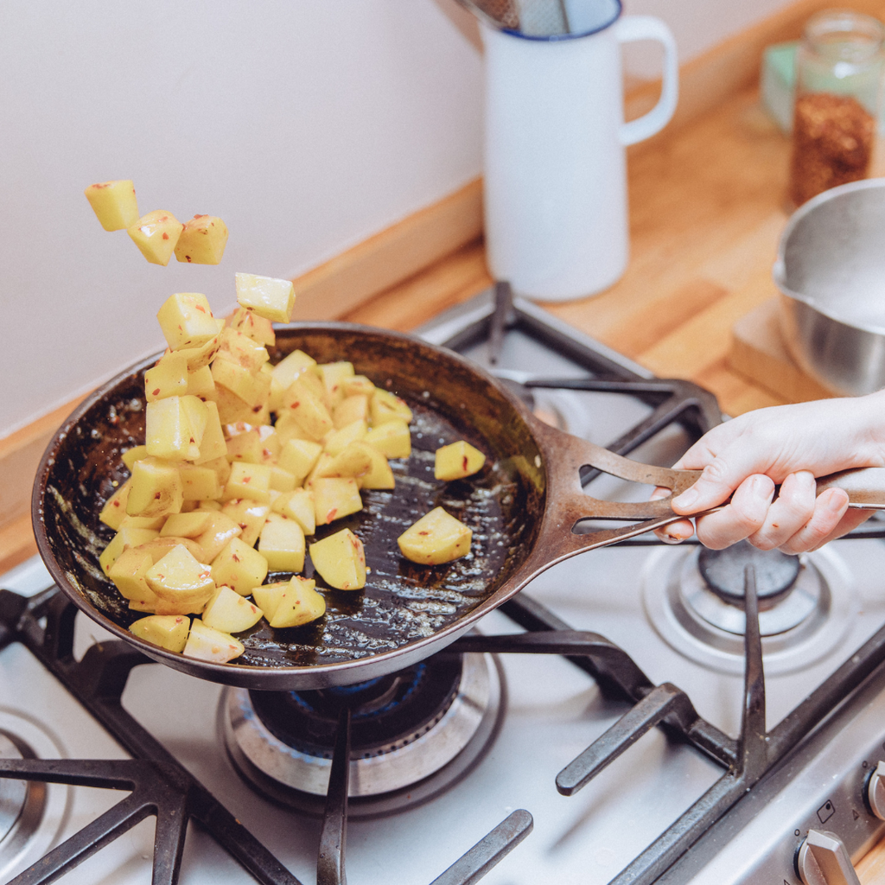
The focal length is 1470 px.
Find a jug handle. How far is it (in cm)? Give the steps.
Pixel: (668, 79)
Opposite edges: (650, 15), (652, 135)
Span in pixels = sqrt((652 - 650)^2 + (135 - 15)^2) = 120 px
Actual span: about 10.5 cm
Distance from the camera = focal length * actual span / span in pixels = 1470 * 10.5 / 120 = 128.6 cm
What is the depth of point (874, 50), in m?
1.41
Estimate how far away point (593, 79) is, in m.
1.24
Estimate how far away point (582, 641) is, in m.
1.00
